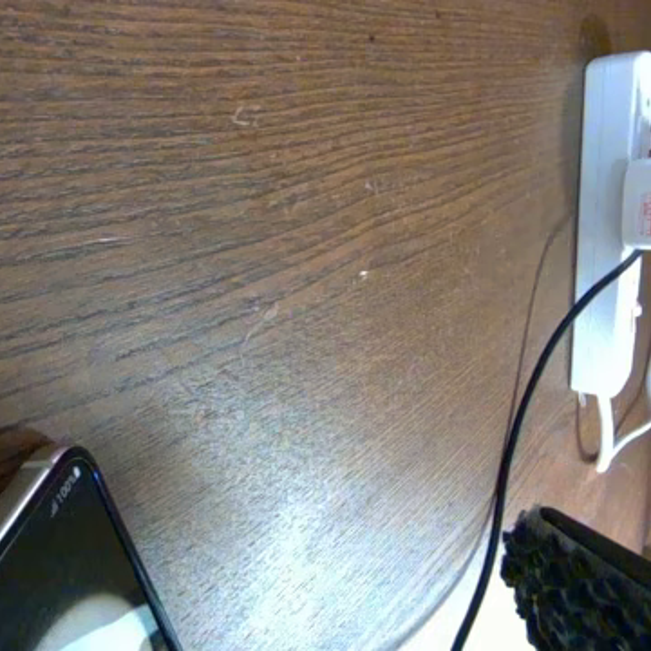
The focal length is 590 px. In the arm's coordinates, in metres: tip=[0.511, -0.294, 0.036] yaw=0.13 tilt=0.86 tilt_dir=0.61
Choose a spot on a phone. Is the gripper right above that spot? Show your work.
Phone: pixel (55, 594)
Going straight down, the gripper lands at: (101, 470)
Offset right in the picture ≈ -0.017 m
Offset up in the picture ≈ -0.016 m
Picture right, in the arm's axes = (cos(yaw), sin(yaw)) = (cos(0.13), sin(0.13)) = (0.992, 0.130)
Picture up, in the arm's axes = (-sin(yaw), cos(yaw)) = (-0.130, 0.992)
Move = offset right × picture right + offset up × picture up = -0.017 × (0.992, 0.130) + (-0.016) × (-0.130, 0.992) = (-0.015, -0.018) m
New position = tip + move = (0.511, -0.294) + (-0.015, -0.018) = (0.496, -0.312) m
Length of the move = √((-0.015)² + (-0.018)²) = 0.023 m
Lined up (within 0.02 m)? 0.023 ≥ 0.02, so no
